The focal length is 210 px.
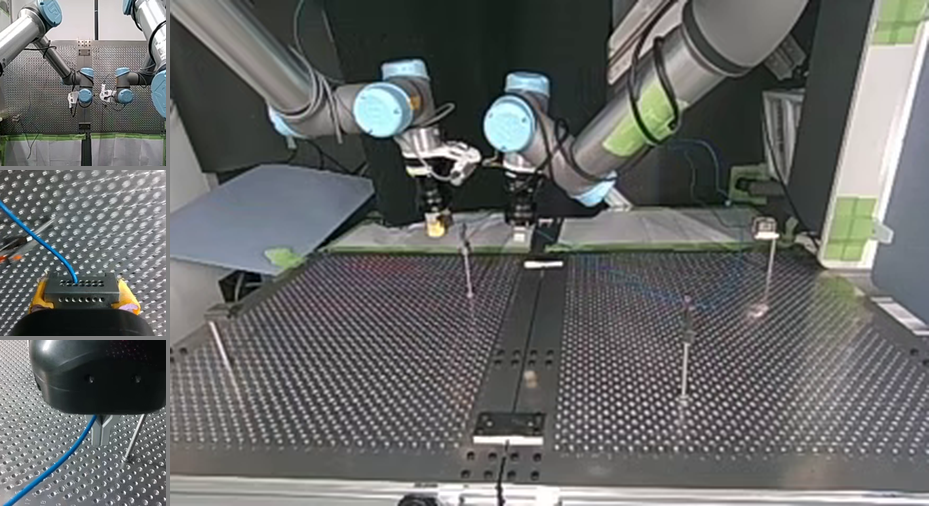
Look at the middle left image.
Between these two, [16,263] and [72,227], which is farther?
[16,263]

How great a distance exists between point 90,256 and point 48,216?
0.091m

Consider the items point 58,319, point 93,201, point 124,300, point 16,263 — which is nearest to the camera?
point 58,319

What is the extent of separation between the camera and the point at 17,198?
0.319 metres

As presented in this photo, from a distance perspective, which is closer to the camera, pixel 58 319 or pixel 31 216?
pixel 58 319

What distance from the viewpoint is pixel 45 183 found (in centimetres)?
30.5

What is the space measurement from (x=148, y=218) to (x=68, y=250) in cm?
13.0

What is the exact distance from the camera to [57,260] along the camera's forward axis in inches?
13.62

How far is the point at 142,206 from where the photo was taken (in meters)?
0.299

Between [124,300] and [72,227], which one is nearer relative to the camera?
[124,300]

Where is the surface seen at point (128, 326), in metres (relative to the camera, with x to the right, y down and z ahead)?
(0.018, 0.029, 0.081)

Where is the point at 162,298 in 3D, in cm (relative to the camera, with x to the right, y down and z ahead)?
(13.0, 7.5, 34.5)

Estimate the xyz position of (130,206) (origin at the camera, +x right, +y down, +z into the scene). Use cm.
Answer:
(6.8, -6.7, 30.2)

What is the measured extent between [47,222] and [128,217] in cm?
11.9

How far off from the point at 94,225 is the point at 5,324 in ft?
0.886

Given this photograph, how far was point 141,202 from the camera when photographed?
0.975 feet

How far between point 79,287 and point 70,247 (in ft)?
0.699

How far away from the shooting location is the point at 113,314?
8.6cm

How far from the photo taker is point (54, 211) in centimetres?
31.7

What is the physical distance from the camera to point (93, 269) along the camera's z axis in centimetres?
34.3

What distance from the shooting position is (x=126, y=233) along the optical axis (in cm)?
31.5

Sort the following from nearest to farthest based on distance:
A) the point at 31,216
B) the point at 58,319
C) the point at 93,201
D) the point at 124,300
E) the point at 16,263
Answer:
1. the point at 58,319
2. the point at 124,300
3. the point at 93,201
4. the point at 31,216
5. the point at 16,263

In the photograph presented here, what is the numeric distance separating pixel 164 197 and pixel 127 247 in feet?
0.282
